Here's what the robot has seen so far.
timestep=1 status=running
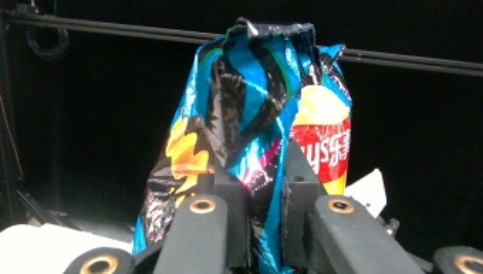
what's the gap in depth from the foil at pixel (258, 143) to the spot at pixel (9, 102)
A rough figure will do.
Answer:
1097 mm
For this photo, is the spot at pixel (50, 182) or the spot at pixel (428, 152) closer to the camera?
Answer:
The spot at pixel (428, 152)
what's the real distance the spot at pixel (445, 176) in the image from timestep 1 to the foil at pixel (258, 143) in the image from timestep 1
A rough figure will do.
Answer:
1347 mm
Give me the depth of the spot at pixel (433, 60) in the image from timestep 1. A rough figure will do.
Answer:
1039 mm
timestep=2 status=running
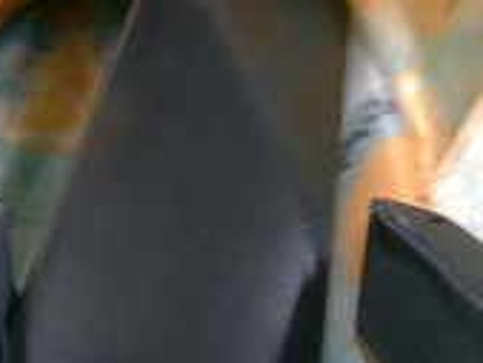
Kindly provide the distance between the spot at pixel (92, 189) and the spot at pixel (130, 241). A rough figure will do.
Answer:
10 mm
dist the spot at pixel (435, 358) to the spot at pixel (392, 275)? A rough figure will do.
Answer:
13 mm
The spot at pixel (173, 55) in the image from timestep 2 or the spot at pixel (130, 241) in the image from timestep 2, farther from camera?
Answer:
The spot at pixel (173, 55) in the image from timestep 2
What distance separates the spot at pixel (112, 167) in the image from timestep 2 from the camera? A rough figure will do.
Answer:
100 mm
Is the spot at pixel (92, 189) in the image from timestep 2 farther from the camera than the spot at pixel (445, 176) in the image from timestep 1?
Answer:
No
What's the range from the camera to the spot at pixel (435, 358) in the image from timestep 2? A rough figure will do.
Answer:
80 mm
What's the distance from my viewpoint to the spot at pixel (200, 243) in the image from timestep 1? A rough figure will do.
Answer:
60 mm
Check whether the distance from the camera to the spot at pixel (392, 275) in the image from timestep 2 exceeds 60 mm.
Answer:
Yes
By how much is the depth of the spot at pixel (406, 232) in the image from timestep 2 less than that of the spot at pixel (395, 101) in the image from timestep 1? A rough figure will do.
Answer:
1041 mm
